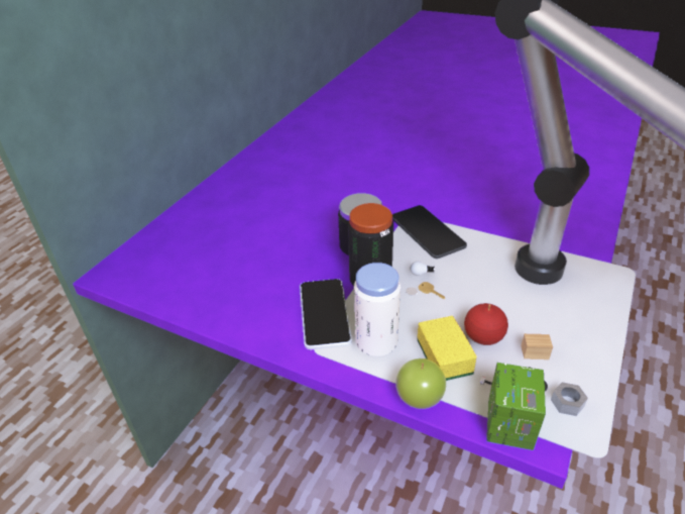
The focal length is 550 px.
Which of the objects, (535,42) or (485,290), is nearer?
(535,42)

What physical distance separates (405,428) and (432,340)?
729mm

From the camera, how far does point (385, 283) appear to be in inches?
30.50

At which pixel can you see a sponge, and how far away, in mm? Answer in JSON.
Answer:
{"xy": [447, 346], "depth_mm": 811}

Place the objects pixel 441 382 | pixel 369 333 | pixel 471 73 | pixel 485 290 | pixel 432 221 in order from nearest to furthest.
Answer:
pixel 441 382 → pixel 369 333 → pixel 485 290 → pixel 432 221 → pixel 471 73

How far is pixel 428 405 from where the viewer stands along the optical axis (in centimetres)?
74.8

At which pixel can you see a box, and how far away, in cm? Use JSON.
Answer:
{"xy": [516, 406], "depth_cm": 68.1}

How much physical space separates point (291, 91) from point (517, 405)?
1119 millimetres

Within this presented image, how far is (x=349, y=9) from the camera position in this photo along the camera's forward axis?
171.5cm

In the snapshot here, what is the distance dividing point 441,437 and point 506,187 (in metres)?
0.644

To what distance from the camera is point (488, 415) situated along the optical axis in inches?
29.56

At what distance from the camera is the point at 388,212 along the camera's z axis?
90.5 cm

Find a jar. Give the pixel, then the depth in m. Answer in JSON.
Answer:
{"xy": [376, 309], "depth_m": 0.784}

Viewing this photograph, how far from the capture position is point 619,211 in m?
1.134

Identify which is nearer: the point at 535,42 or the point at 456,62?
the point at 535,42

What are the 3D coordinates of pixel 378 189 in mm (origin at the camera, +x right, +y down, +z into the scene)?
(80, -149, 1229)

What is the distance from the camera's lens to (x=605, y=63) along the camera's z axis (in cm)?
66.2

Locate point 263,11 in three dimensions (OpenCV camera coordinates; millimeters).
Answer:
(-189, -585, 1325)

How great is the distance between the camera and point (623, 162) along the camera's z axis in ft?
4.215

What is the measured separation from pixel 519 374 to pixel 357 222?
33.4cm

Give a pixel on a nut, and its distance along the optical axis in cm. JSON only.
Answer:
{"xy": [571, 393], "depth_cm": 78.0}
